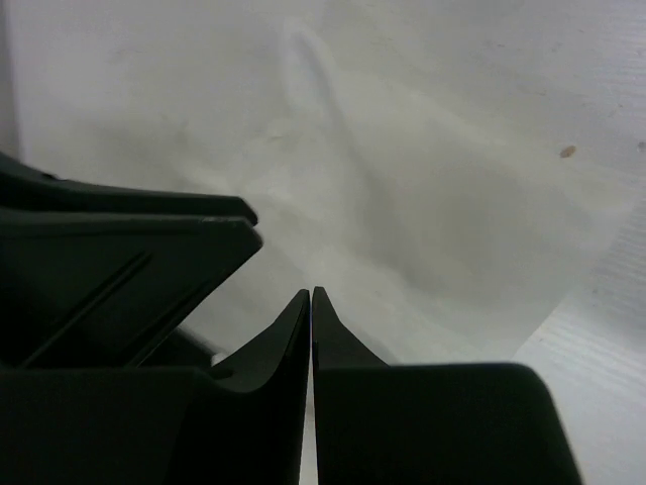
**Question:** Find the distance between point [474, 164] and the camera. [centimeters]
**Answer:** 18.8 cm

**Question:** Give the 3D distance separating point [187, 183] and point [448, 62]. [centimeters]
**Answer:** 21.0 cm

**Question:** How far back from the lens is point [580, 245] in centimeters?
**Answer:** 17.1 cm

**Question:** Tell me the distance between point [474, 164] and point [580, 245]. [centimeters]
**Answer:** 5.8 cm

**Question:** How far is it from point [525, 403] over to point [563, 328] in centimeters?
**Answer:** 18.0 cm

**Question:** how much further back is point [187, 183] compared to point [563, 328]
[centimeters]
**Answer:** 12.6 cm

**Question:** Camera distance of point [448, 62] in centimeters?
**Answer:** 18.5 cm

